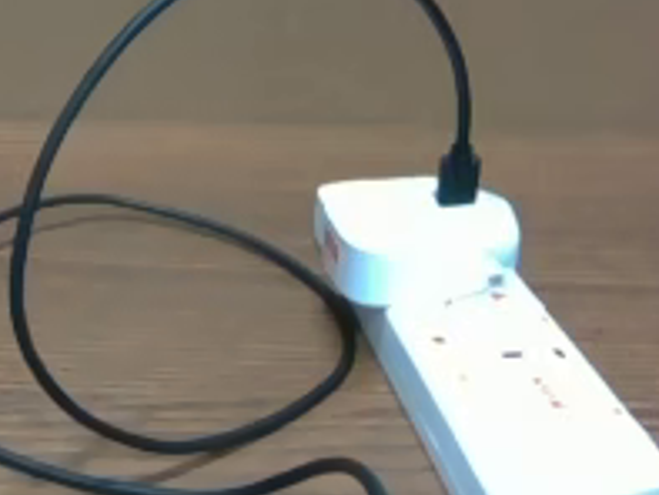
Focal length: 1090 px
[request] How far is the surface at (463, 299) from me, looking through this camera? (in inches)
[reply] 17.2
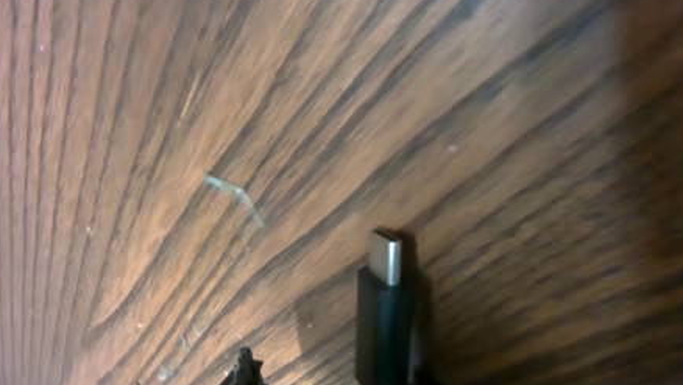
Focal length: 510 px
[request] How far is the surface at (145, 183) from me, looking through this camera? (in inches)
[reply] 4.6
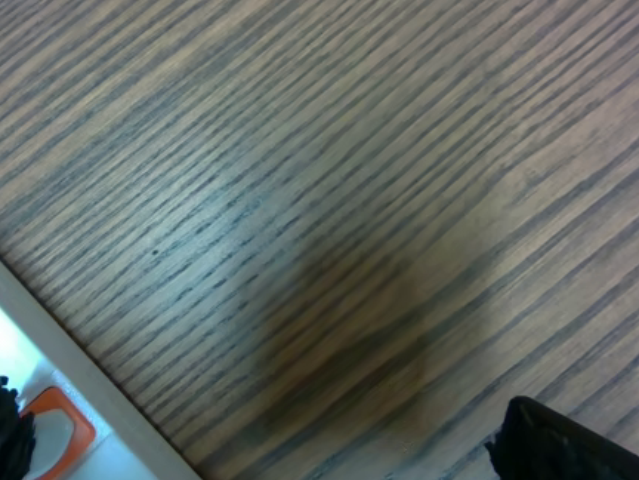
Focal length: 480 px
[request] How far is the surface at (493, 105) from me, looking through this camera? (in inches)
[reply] 5.2
